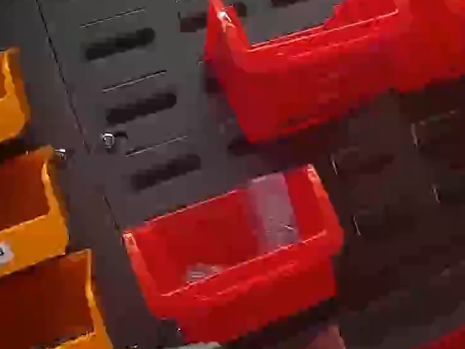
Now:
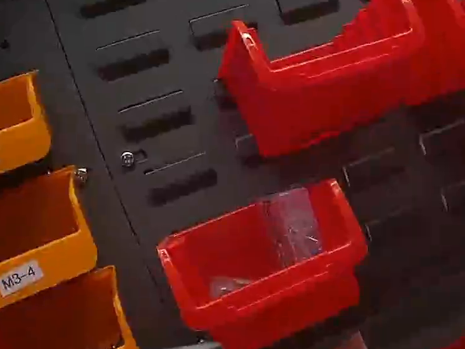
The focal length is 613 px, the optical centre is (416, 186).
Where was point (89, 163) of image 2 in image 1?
[69, 143]
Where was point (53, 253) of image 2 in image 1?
[23, 235]
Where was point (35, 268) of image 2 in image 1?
[4, 249]
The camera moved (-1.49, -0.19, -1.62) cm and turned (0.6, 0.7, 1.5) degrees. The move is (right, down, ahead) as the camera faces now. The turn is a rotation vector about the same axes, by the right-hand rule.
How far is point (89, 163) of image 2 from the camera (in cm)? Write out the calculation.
In image 1: (69, 143)
Lens distortion: too large to triangulate
Estimated depth ≈ 43.8 cm
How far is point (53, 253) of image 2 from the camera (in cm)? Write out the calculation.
In image 1: (23, 235)
Lens distortion: too large to triangulate
Estimated depth ≈ 35.3 cm
